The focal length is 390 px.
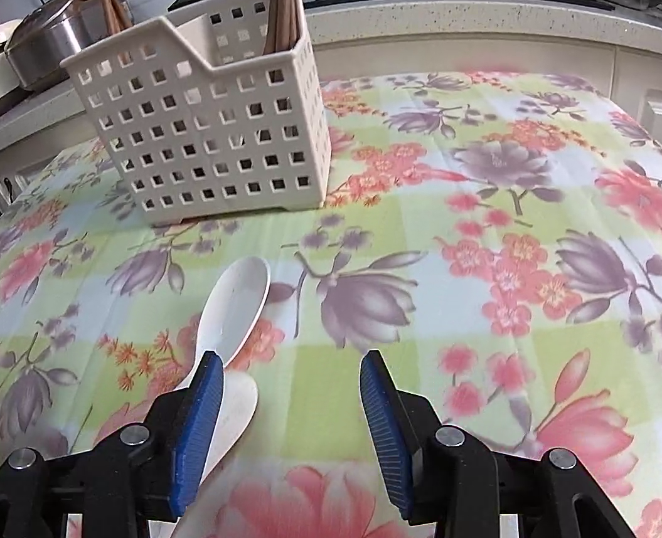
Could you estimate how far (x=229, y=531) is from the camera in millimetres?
123

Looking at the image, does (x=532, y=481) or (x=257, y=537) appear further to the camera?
(x=257, y=537)

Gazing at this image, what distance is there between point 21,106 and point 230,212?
0.768 m

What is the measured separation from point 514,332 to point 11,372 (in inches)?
12.23

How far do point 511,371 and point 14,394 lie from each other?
289mm

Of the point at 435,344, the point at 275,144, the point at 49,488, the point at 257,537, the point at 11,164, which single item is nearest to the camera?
the point at 49,488

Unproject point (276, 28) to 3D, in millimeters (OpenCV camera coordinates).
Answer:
(-31, -151, 208)

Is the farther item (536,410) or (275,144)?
(275,144)

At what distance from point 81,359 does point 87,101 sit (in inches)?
6.55

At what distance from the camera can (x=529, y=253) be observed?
0.202 m

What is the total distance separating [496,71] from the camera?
1.382 feet

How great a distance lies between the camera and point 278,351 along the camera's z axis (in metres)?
0.184

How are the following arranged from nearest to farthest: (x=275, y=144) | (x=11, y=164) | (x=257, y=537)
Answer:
(x=257, y=537) < (x=275, y=144) < (x=11, y=164)

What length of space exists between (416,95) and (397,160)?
0.145 m

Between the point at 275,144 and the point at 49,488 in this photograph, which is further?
the point at 275,144

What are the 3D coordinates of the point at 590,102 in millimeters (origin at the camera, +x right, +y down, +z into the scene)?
(303, -187, 340)

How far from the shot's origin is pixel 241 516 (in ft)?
0.418

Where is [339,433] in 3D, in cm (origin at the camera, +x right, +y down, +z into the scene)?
(0.5, 6.8, 15.0)

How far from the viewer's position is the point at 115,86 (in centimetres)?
19.3

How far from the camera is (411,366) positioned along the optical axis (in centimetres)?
16.8

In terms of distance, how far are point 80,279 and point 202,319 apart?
0.142 metres

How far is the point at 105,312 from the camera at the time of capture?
22.1 cm

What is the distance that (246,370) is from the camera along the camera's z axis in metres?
0.178
